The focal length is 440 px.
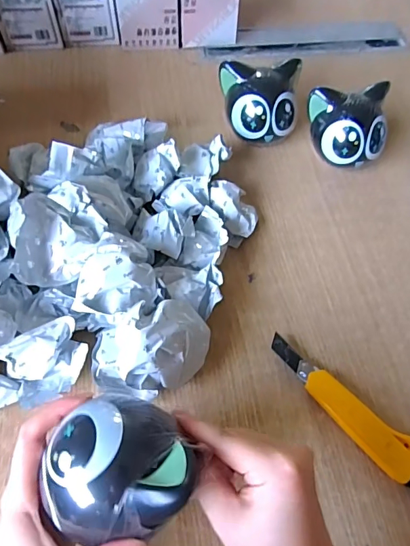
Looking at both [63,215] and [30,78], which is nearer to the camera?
[63,215]

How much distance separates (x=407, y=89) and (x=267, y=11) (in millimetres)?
315

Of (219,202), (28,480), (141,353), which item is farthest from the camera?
(219,202)

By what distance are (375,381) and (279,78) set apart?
38.3 centimetres

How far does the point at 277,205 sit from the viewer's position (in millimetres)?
548

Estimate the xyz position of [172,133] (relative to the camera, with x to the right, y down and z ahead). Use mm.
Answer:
(-44, -190, 621)

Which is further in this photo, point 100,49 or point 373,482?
point 100,49

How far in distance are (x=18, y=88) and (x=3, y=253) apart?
33.1 centimetres

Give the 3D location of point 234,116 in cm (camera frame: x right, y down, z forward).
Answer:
(3.8, -19.7, 56.7)

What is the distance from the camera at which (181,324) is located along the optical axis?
0.394 m

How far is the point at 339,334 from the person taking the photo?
45.4cm

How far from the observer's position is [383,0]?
884 millimetres

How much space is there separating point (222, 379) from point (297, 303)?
121 mm

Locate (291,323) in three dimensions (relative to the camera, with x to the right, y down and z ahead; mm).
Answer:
(93, 54, 462)

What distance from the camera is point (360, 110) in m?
0.529

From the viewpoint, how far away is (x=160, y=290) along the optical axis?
42.4 centimetres

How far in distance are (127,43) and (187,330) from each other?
1.666 ft

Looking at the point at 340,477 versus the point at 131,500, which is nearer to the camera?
the point at 131,500

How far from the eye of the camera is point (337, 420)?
0.401 m

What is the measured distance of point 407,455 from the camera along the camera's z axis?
0.375 meters

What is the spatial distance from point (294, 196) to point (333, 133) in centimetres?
8.7

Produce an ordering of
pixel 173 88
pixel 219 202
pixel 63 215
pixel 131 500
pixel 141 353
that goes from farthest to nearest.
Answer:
pixel 173 88 > pixel 219 202 > pixel 63 215 > pixel 141 353 > pixel 131 500

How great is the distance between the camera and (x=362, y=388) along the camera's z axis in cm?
42.5
